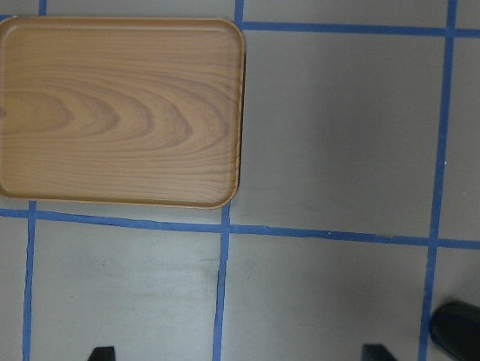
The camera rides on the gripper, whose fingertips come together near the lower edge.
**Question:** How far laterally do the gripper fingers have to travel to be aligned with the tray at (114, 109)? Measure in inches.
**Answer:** Roughly 4.8 in to the left.

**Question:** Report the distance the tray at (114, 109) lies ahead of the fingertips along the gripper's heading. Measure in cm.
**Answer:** 34.1 cm in the pointing direction.

